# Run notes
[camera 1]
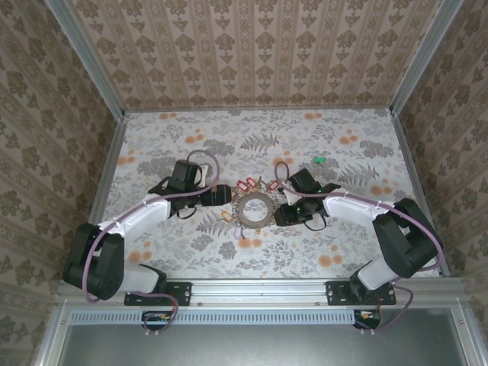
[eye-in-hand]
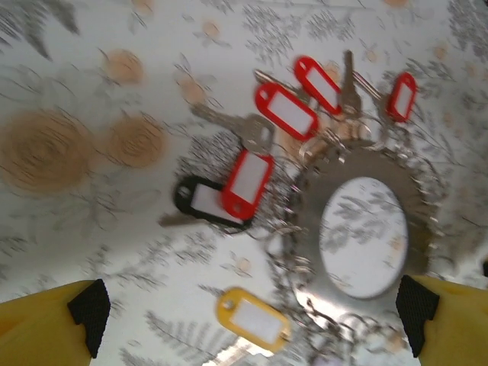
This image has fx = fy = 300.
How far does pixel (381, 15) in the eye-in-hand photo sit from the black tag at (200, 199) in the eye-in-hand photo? 21.6 centimeters
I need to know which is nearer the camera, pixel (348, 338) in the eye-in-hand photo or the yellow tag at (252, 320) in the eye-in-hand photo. the yellow tag at (252, 320) in the eye-in-hand photo
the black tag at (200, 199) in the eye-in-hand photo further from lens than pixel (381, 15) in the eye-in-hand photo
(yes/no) no
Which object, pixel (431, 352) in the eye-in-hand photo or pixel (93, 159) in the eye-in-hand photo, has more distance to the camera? pixel (93, 159) in the eye-in-hand photo
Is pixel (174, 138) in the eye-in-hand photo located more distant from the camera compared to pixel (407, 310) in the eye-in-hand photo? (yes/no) yes
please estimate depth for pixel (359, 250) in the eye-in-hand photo 21.0 centimeters
